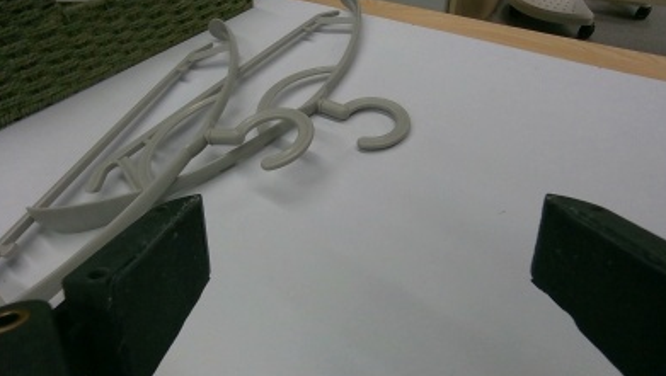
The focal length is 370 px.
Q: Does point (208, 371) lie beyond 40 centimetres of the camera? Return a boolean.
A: False
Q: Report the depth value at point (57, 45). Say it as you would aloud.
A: Thirty-six centimetres
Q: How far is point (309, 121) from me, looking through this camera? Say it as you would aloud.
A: Twenty-seven centimetres
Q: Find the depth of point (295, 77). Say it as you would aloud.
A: Thirty-six centimetres
